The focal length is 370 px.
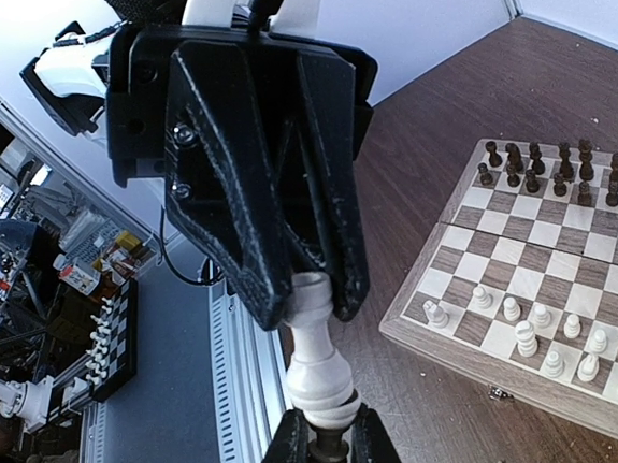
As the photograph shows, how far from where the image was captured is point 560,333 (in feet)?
0.836

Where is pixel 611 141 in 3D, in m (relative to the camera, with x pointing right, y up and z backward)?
(0.377, 0.114, -0.337)

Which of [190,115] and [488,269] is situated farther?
[488,269]

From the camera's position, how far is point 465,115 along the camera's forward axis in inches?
20.50

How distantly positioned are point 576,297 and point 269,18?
322 millimetres

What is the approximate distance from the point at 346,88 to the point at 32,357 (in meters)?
3.894

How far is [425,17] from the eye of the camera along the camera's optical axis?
2.100ft

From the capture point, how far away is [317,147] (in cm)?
9.0

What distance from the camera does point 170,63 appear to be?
0.091m

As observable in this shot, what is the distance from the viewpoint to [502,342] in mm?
285

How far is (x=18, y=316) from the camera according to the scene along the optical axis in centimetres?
259.1

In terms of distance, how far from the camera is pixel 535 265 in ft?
0.998

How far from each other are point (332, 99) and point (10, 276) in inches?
159.33

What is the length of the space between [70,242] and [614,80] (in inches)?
49.75

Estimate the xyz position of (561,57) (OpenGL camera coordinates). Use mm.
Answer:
(424, 297, -464)

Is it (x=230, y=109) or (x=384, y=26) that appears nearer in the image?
(x=230, y=109)

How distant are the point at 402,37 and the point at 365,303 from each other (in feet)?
1.812

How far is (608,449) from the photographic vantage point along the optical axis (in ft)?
0.618

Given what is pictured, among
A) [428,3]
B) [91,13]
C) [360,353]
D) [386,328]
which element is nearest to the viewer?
[386,328]

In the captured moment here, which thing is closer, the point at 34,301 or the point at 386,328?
the point at 386,328

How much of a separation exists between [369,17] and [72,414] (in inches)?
43.47

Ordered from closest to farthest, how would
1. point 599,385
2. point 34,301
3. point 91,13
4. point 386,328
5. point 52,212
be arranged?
point 599,385
point 386,328
point 91,13
point 52,212
point 34,301

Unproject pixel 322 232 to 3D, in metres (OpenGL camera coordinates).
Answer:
(0.003, 0.000, -0.086)
